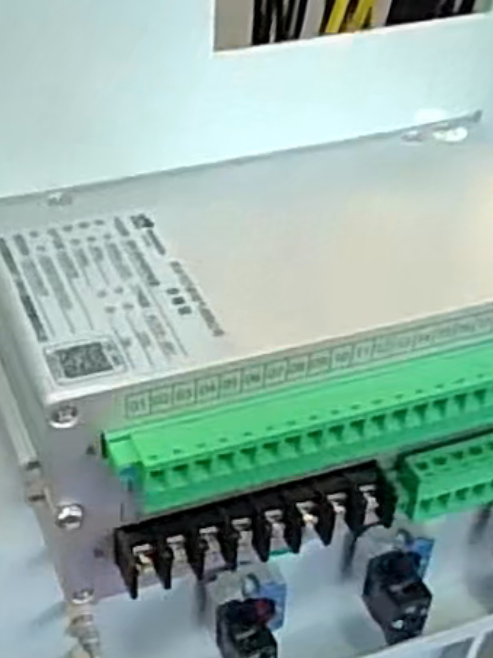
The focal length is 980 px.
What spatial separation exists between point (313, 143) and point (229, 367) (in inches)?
3.68

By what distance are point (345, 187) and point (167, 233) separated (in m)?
0.05

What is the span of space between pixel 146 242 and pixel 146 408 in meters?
0.05

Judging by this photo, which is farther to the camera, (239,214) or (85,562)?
(239,214)

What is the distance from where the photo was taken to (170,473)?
0.20 metres

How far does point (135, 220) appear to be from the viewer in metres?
0.24

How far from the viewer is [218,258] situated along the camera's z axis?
233 mm

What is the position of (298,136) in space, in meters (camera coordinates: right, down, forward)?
(0.013, -0.050, 0.272)

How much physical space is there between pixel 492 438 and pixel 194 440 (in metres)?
0.09

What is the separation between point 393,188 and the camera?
0.27 metres

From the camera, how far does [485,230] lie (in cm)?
25.3

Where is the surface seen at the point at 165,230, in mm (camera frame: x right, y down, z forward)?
(-20, -23, 240)

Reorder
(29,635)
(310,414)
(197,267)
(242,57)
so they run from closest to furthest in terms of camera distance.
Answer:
(310,414), (197,267), (242,57), (29,635)

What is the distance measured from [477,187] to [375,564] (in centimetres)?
17.0

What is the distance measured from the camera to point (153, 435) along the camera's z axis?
0.20m

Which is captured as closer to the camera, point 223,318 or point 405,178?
point 223,318

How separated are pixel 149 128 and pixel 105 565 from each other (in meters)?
0.11

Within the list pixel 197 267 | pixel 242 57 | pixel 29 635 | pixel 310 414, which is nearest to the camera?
pixel 310 414

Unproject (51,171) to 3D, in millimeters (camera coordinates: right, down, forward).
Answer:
(-49, -39, 250)

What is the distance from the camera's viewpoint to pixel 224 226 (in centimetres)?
24.5

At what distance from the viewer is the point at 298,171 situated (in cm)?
27.0

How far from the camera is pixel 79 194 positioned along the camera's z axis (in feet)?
0.82

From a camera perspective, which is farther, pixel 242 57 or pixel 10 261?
pixel 242 57
